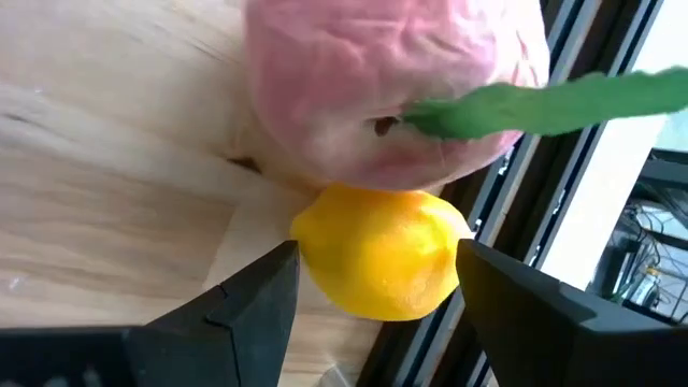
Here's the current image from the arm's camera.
Prompt: Which one is more distant from the lens: the yellow lemon at [378, 263] or the black frame rail at [505, 225]?
Response: The black frame rail.

Prompt: Tell me which of the pink peach at [388, 91] and the spot at pixel [416, 256] sits nearer to the lens.
Response: The pink peach at [388, 91].

Prompt: So how far is the pink peach at [388, 91] from the black frame rail at [505, 225]? Roughly is fine.
Response: 0.13 m.

